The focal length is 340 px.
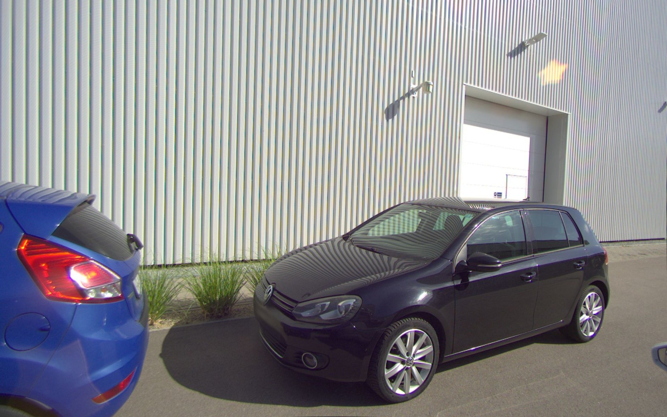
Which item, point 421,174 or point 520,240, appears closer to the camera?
point 520,240

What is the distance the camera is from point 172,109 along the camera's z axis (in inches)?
228

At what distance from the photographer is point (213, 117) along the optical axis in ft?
19.9

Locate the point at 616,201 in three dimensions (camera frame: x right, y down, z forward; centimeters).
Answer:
(1124, -38, 1369)

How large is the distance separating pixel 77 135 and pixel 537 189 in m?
13.1

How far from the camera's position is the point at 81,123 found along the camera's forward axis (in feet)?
17.1

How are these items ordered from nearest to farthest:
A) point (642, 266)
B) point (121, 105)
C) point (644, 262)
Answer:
point (121, 105)
point (642, 266)
point (644, 262)

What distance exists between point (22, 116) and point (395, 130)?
22.1 feet

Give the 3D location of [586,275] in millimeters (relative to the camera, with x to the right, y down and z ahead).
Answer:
(2979, 734, 4064)

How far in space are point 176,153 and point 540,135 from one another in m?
11.8

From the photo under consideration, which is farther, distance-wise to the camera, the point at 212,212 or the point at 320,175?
the point at 320,175

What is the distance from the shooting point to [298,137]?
689 centimetres

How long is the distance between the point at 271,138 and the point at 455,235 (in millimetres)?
4698

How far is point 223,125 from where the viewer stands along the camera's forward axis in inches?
244

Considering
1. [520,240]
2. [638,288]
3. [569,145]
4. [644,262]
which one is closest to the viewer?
[520,240]

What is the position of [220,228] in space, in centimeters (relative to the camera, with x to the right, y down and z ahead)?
(-211, 30, 623)

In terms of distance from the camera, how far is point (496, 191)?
11105mm

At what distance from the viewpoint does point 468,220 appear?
307 cm

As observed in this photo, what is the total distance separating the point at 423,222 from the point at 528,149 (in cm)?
935

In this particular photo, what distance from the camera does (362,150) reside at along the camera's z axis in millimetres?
7687

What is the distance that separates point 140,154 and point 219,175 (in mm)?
1265

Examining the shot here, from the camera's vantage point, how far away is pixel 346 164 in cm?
746

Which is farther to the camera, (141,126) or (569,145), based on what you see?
(569,145)
